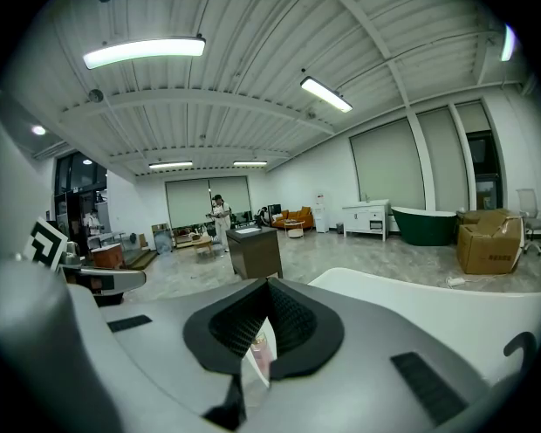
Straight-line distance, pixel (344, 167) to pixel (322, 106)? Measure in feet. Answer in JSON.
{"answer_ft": 5.5}
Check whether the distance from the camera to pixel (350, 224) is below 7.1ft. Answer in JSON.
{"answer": false}
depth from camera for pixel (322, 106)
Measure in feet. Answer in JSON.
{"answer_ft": 6.8}
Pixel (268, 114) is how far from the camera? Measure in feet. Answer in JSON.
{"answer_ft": 7.4}
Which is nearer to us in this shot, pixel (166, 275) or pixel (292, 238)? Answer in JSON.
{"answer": "pixel (166, 275)"}
